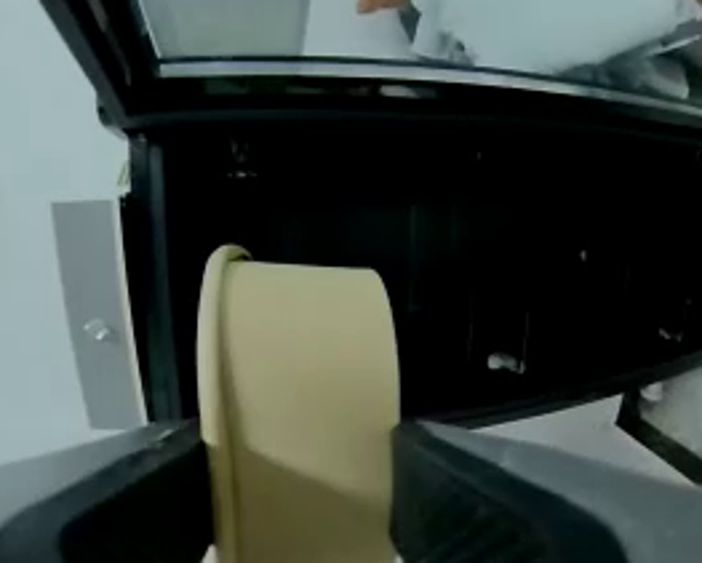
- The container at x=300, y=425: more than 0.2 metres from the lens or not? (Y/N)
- N.
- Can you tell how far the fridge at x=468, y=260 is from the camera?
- 0.676 metres.
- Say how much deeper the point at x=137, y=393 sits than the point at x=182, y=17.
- 0.154 metres.
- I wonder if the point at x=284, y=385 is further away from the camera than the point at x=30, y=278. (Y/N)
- N.
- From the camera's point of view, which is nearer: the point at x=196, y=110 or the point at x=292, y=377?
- The point at x=292, y=377.
